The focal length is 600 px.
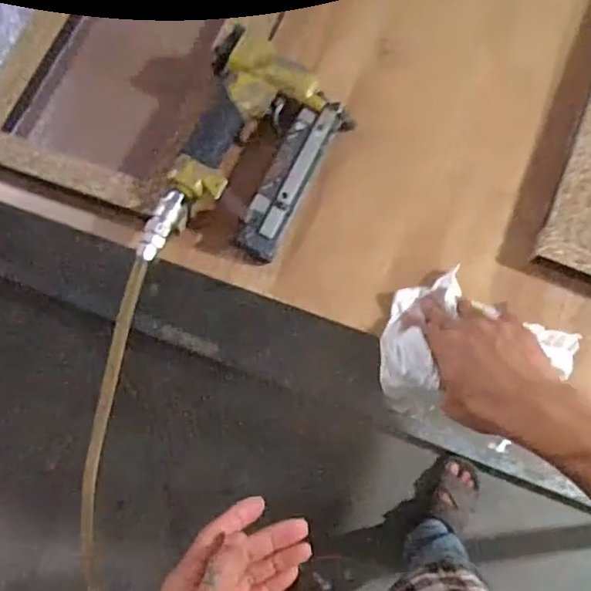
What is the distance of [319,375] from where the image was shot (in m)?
1.340

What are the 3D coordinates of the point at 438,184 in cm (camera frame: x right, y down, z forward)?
(14.1, -10.9, 59.5)

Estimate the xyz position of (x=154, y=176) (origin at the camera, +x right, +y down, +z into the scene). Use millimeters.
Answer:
(-131, -111, 559)

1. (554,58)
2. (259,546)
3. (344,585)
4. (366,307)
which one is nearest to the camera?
(259,546)

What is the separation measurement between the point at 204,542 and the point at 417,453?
3.104ft

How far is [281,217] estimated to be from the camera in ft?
1.807

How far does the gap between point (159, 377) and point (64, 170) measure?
0.777 m

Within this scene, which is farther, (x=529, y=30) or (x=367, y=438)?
(x=367, y=438)

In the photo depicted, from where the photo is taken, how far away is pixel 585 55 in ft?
2.022

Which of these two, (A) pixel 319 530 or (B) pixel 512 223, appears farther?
(A) pixel 319 530

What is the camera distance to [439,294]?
0.538 m

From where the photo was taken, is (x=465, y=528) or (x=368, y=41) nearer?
(x=368, y=41)

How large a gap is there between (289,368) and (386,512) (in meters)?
0.366

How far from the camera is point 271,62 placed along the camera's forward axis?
567 millimetres

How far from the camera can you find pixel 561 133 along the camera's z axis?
23.06 inches

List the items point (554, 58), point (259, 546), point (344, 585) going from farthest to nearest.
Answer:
point (344, 585)
point (554, 58)
point (259, 546)

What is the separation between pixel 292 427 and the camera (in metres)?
1.320

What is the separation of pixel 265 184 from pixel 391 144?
0.148 m

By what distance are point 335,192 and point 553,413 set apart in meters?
0.297

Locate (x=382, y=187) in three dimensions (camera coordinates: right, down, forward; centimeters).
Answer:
(8.5, -10.6, 59.1)

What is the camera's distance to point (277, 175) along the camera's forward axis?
56.0 centimetres

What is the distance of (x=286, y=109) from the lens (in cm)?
57.7

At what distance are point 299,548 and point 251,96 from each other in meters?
0.390
